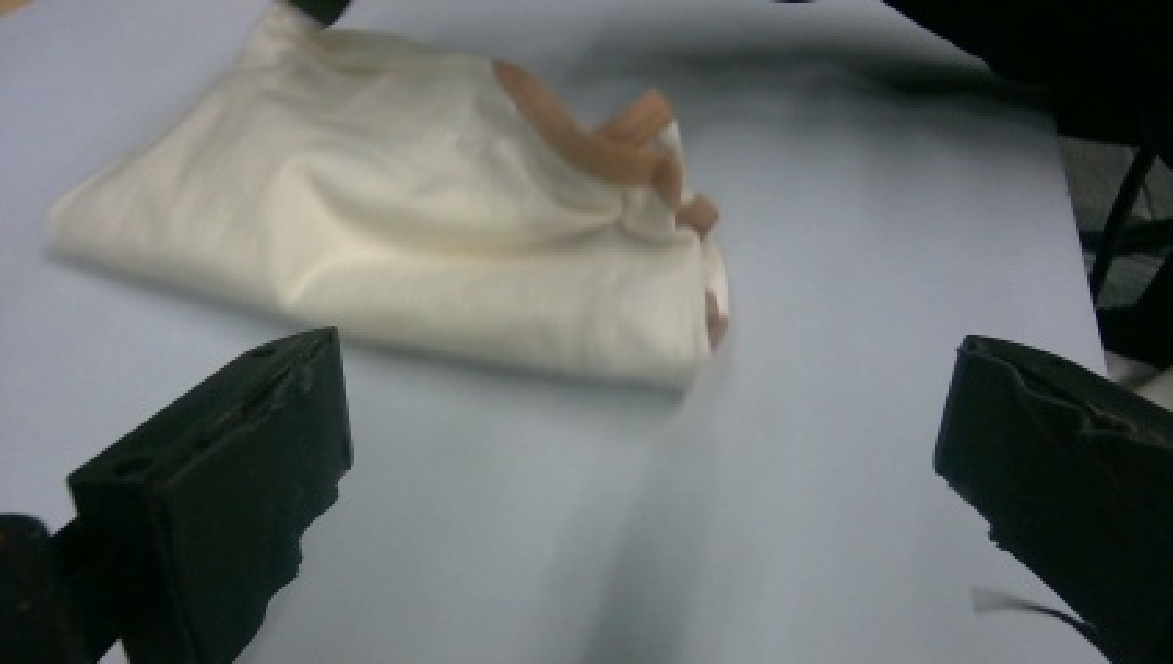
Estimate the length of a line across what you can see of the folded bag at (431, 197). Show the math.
True span: about 21.2 cm
Endpoints: (166, 132), (722, 270)
Span in the image = sqrt((722 - 166)^2 + (270 - 132)^2) = 573 px
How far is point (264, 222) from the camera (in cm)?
19.7
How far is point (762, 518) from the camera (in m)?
0.17
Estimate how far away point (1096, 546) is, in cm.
6.6
